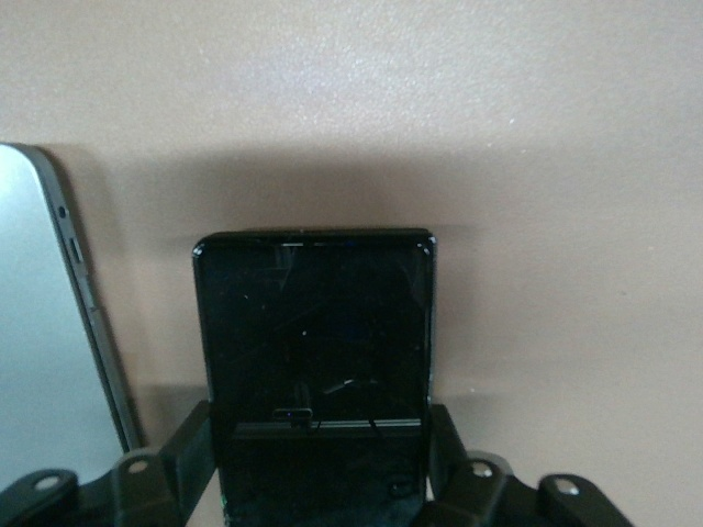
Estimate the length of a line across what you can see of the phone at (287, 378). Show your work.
Real size: about 7.2 cm
Edge pixels: (209, 379), (430, 377)
Size in pixels = sqrt((430 - 209)^2 + (379 - 377)^2) = 221 px
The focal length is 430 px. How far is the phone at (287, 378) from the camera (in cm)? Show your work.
Distance = focal length * real size / size in pixels = 430 * 7.2 / 221 = 14.0 cm
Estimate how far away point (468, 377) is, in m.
0.149
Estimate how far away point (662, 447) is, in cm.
15.6
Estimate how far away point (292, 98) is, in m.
0.124
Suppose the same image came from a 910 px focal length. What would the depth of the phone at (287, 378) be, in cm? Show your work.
Distance = focal length * real size / size in pixels = 910 * 7.2 / 221 = 29.6 cm
